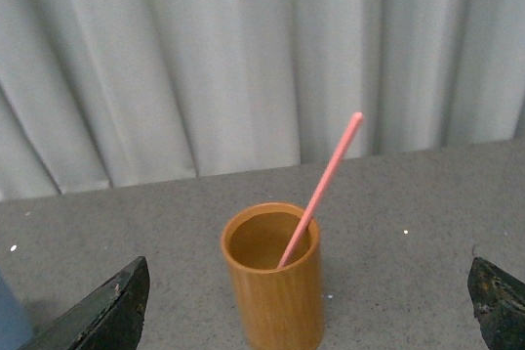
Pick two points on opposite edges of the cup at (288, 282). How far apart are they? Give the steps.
Actual size ≈ 7.3 cm
Edge pixels: (232, 285), (321, 281)
Size in pixels = √((321 - 232)² + (285 - 281)²) = 89 px
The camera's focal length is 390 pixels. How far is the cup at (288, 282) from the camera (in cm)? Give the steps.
Depth = focal length · actual size / size in pixels = 390 · 7.3 / 89 = 32.0 cm
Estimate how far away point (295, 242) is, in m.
0.330
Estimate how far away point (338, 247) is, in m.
0.471
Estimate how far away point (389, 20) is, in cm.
55.7
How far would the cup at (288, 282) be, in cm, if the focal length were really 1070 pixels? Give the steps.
Depth = focal length · actual size / size in pixels = 1070 · 7.3 / 89 = 87.8 cm
